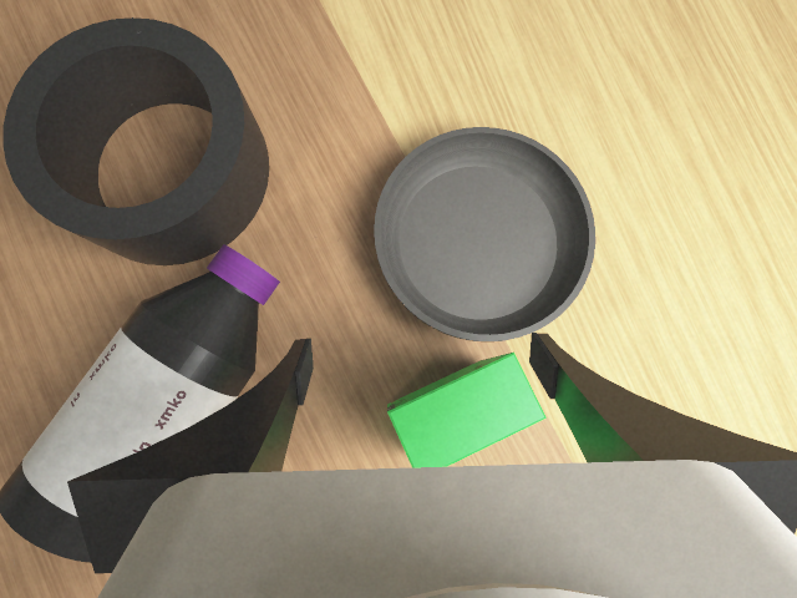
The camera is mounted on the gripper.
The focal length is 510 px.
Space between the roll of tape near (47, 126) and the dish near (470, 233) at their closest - 6.1 centimeters
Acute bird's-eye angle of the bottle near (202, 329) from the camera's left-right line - 57 degrees
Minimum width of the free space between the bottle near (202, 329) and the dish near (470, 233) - 4.6 centimeters
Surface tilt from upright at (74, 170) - 0 degrees
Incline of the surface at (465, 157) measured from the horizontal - 45 degrees
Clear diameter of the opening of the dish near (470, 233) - 10.0 centimeters
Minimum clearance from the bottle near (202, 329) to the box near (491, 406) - 6.1 centimeters
